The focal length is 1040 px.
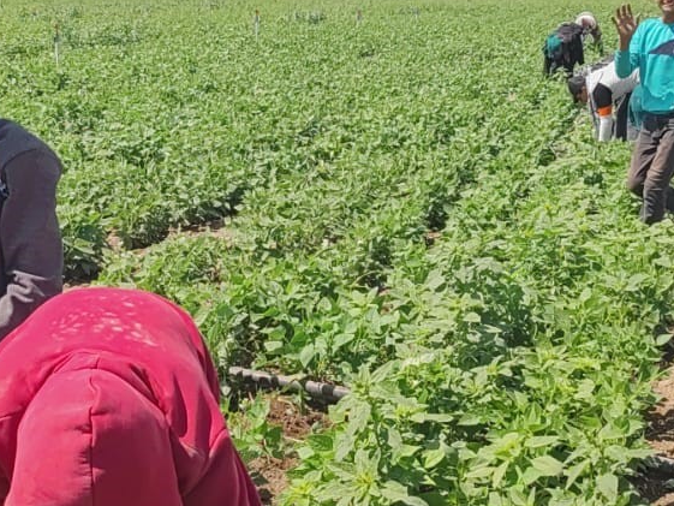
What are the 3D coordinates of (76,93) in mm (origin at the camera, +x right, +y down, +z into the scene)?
(-3743, -2282, 14795)

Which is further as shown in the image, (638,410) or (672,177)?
(672,177)

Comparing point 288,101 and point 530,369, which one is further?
point 288,101

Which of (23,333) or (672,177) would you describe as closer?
(23,333)

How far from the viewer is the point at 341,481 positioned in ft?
10.8

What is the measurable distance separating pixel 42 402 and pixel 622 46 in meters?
5.98

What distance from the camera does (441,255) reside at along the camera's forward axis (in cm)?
615

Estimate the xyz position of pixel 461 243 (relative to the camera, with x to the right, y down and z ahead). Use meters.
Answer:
(0.73, -0.05, 6.21)

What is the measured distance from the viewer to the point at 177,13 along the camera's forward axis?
37581 millimetres

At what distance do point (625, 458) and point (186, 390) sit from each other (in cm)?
231

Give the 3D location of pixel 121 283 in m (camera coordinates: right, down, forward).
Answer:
(-1.26, 0.18, 6.00)

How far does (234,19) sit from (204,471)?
34.4 metres

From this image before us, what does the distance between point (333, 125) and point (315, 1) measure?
124 ft

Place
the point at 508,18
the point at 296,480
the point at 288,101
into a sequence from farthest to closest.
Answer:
the point at 508,18
the point at 288,101
the point at 296,480

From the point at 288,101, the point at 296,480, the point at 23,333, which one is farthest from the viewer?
the point at 288,101

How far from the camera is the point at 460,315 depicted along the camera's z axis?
4.82 metres

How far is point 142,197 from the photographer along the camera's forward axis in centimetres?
861

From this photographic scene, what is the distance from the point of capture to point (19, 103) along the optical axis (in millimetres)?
13250

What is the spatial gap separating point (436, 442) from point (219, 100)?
436 inches

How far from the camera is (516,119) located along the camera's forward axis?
40.3ft

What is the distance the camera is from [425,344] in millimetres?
4690

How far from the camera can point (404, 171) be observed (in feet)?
31.0

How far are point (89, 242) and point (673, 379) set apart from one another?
4361 millimetres
